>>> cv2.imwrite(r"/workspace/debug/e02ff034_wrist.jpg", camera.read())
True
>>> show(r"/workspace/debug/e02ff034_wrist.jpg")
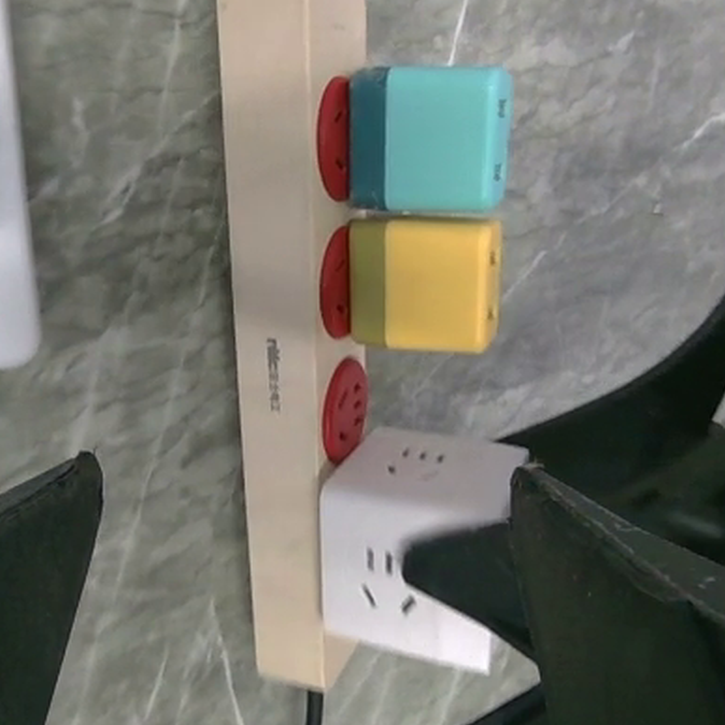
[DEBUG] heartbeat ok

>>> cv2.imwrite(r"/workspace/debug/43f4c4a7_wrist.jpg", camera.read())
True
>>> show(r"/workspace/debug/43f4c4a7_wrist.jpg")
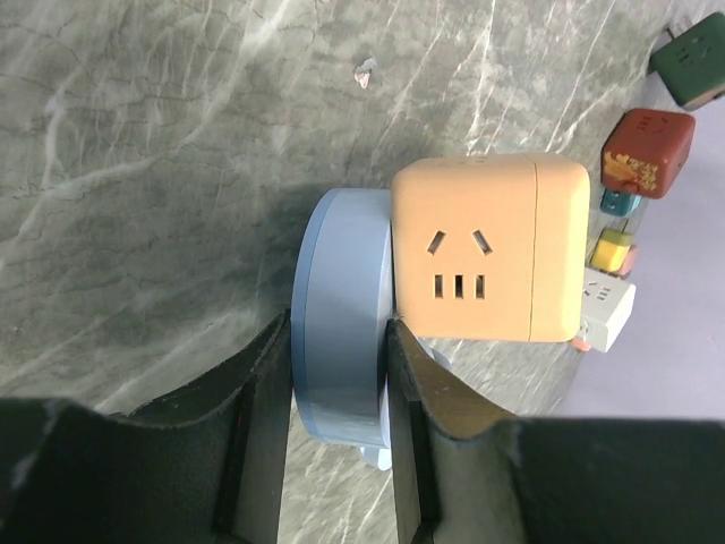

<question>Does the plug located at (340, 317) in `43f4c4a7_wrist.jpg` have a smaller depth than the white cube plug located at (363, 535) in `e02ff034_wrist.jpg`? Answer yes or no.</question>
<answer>yes</answer>
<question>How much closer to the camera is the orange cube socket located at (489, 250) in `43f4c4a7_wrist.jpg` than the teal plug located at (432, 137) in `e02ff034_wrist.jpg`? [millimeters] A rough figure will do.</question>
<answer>69 mm</answer>
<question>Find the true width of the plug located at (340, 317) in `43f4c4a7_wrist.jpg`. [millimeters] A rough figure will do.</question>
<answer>29 mm</answer>
